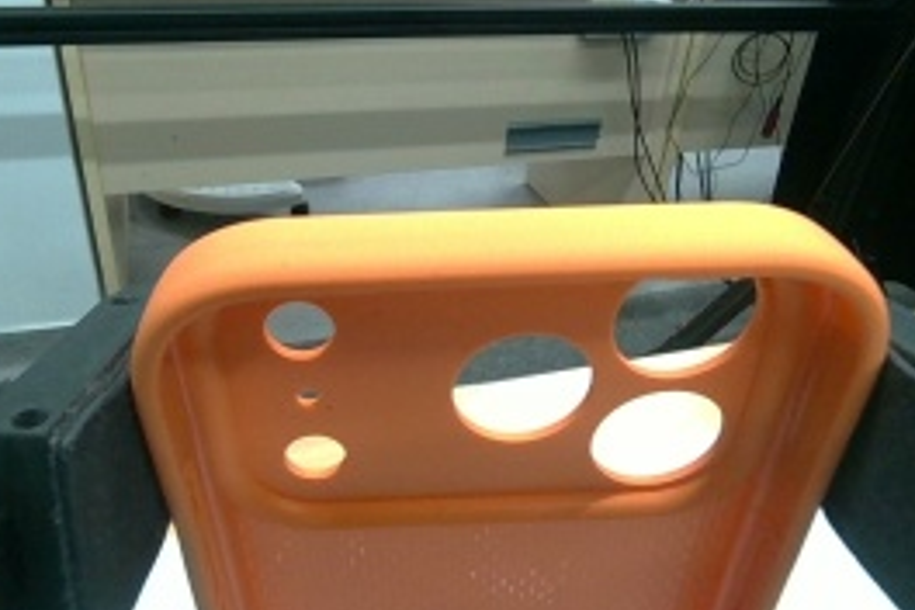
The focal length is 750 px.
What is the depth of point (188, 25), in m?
0.928
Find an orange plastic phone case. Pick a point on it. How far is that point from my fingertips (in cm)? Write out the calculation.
Where the fingertips would meet: at (476, 316), depth ≈ 11.2 cm
Orange plastic phone case: at (434, 545), depth ≈ 9.4 cm
Forward = object depth - fingertip depth = 9.4 - 11.2 = -1.8 cm
Right of the fingertips ≈ -0.7 cm
Down from the fingertips ≈ 2.8 cm
Distance = sqrt(forward^2 + right^2 + down^2) = sqrt((-1.8)^2 + (-0.7)^2 + 2.8^2) = 3.4 cm
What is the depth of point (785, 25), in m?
1.200
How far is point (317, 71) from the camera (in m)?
1.358
